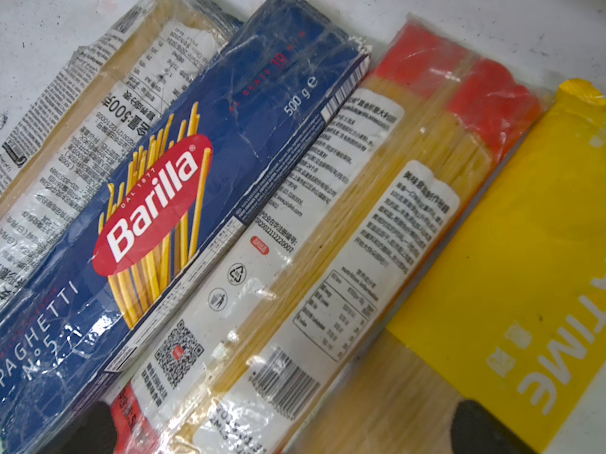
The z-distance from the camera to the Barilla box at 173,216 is 17 centimeters.
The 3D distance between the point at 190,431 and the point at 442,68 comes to 21 centimeters.
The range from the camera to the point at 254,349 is 16 centimeters.
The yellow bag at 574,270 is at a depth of 16 centimeters.
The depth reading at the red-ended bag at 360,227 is 17 centimeters.
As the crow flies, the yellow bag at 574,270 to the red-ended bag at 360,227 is 9 centimeters.
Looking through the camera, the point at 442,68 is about 18 centimeters away.
